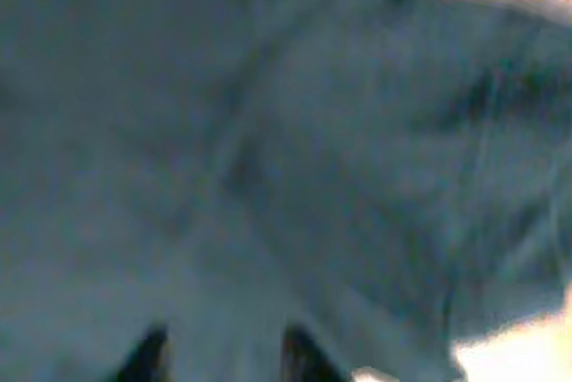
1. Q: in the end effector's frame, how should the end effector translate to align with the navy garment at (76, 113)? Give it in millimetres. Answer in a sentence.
47 millimeters to the left and 6 millimeters up should do it.
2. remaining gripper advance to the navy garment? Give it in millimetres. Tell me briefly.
91 millimeters in the pointing direction.
